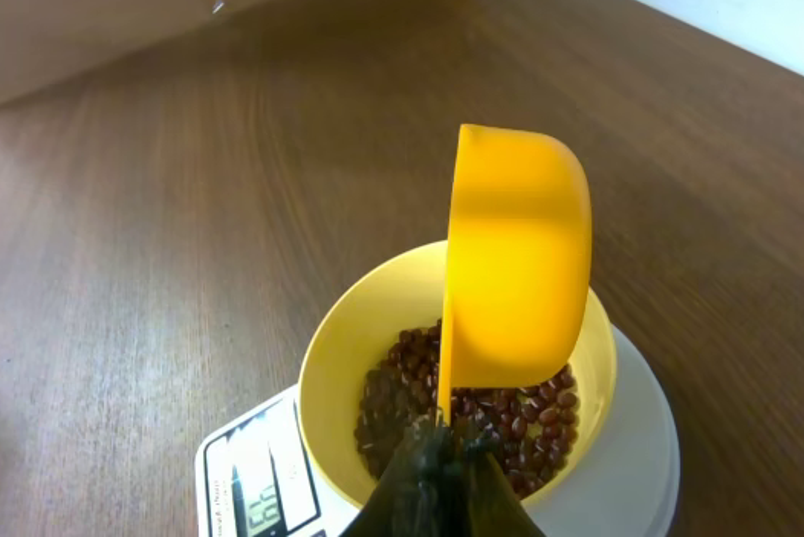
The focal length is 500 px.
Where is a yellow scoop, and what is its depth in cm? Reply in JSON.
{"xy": [517, 285], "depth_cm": 9.6}
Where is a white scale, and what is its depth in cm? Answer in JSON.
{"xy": [265, 497], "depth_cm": 23.2}
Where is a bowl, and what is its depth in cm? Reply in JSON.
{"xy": [390, 302], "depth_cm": 22.9}
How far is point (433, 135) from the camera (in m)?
0.433
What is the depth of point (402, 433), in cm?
20.6
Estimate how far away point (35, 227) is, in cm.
47.8
